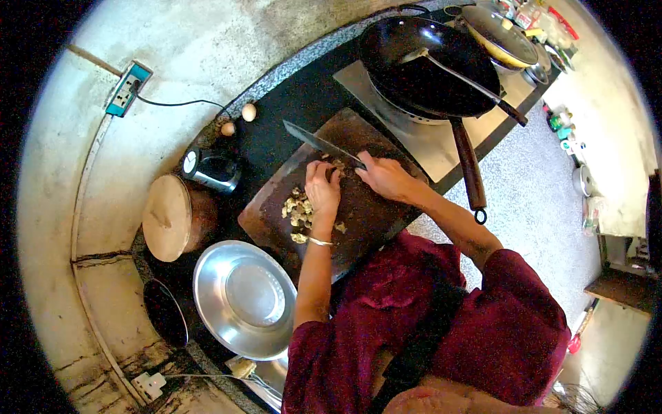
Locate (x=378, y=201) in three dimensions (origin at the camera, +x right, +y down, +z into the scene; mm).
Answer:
(110, -14, 488)

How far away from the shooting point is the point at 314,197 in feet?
1.43

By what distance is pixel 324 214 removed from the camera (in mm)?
432

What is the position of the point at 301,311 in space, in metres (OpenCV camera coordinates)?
(-0.058, 0.193, 0.355)

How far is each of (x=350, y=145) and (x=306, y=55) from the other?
0.35 metres

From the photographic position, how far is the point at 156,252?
0.46 meters

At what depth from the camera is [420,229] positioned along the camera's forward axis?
130.5 cm

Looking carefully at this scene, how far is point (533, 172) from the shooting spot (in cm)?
113.8

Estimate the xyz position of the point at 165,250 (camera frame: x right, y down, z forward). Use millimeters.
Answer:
(-485, 117, 465)

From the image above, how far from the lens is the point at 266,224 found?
53.3cm

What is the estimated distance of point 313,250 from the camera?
405 millimetres

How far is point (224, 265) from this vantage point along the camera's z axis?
523 mm

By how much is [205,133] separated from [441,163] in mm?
775

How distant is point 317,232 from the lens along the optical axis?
42.7cm
